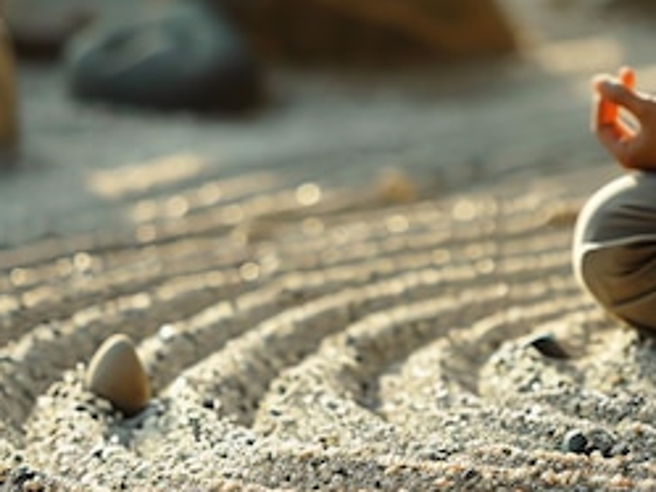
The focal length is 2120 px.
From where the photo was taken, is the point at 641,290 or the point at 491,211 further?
the point at 491,211

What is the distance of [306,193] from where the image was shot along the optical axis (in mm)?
4310

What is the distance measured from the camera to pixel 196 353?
9.67 ft

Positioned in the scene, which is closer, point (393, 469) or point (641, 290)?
point (393, 469)

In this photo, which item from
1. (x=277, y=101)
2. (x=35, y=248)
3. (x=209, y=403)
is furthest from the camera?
(x=277, y=101)

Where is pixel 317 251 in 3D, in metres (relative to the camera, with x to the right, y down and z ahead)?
(-0.02, 0.01, 3.65)

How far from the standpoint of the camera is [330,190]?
433 centimetres

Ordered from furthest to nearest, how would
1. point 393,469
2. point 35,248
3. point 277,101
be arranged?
1. point 277,101
2. point 35,248
3. point 393,469

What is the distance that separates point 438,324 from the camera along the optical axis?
3.06 metres

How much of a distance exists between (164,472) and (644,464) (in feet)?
1.69

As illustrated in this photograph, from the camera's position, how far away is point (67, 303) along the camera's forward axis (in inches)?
129

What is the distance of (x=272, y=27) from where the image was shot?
19.2 feet

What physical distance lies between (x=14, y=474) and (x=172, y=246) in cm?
154

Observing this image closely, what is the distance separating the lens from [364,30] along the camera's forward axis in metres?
5.92

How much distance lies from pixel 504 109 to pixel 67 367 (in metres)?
2.66

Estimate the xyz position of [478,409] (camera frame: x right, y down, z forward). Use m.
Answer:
(0.18, 0.19, 2.51)

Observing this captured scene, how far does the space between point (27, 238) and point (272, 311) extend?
2.60ft

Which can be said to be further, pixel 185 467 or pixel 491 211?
pixel 491 211

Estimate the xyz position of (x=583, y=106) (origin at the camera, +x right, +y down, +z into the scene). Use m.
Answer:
(0.64, -0.35, 5.33)

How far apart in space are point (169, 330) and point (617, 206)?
714 millimetres

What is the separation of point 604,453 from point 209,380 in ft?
2.16

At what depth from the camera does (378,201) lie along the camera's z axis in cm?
422

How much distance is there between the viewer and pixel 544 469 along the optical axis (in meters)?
2.14
